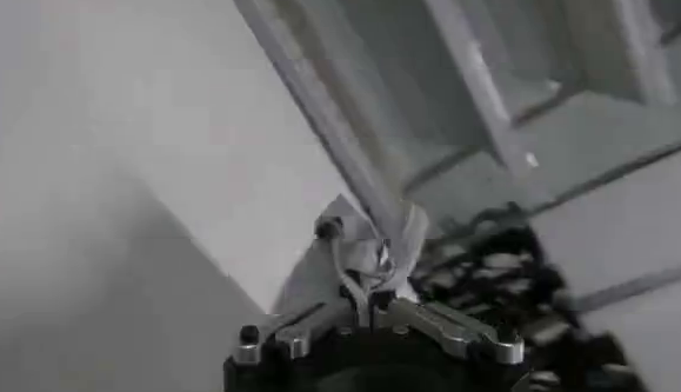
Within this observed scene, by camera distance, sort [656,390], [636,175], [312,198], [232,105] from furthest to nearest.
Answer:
[656,390], [636,175], [312,198], [232,105]

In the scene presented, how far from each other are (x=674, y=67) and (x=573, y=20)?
0.308 metres

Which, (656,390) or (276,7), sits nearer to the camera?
(276,7)

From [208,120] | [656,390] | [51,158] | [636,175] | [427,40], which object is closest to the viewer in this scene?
[51,158]

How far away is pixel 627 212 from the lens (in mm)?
1633

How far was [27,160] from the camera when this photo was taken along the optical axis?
200mm

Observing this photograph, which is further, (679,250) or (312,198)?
(679,250)

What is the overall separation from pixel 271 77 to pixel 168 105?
0.862 ft

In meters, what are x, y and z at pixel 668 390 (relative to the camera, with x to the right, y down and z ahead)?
(1.720, 1.018, 2.016)

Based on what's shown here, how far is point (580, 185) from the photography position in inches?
34.13

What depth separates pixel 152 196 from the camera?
0.265 metres

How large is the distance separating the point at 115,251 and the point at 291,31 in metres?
0.941

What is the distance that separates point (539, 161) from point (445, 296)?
46.6 cm

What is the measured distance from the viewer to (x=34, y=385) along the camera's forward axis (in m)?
0.160

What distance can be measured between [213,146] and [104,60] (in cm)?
10.8

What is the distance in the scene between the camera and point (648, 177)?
61.29 inches

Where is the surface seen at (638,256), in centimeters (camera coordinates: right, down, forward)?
(133.6, 27.0, 172.2)

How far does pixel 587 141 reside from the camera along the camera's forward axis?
99.8 cm

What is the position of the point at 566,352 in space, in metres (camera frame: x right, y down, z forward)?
(0.822, 0.570, 1.398)

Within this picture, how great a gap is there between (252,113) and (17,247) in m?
0.308

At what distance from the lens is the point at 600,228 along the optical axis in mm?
1677

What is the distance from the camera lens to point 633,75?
0.952 m

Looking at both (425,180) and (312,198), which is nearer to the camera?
(312,198)
